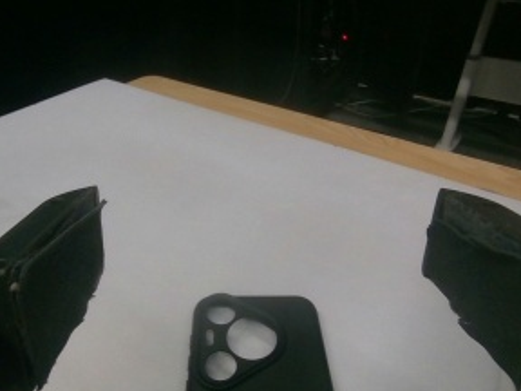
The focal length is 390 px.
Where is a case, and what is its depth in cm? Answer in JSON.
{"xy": [257, 355], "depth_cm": 22.6}
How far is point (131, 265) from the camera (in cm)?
29.4
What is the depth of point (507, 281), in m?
0.07
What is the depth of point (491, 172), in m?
0.42
